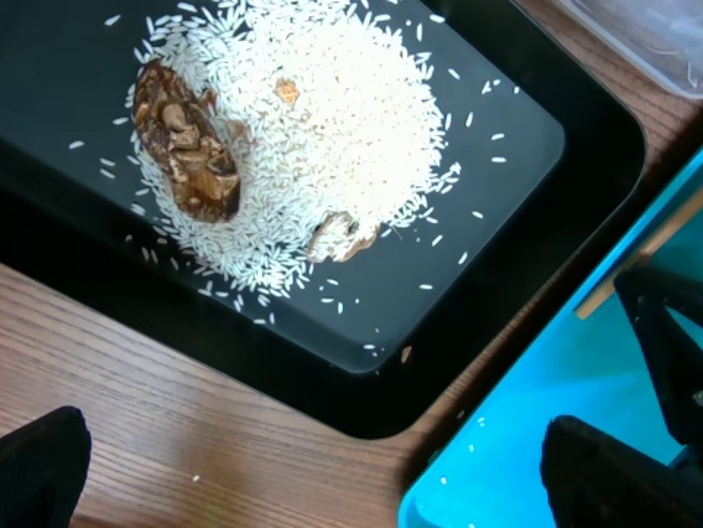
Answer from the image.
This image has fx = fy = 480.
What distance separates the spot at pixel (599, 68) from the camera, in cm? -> Depth: 22.1 cm.
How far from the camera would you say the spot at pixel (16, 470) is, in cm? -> Somewhere near 6.9 cm.
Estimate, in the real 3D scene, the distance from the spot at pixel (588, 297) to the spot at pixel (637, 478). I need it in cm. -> Close to 20.8 cm.
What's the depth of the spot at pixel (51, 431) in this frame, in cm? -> Estimated at 7.9 cm.
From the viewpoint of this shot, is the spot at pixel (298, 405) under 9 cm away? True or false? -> false
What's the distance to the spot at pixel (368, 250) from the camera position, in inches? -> It's roughly 9.4 in from the lens.
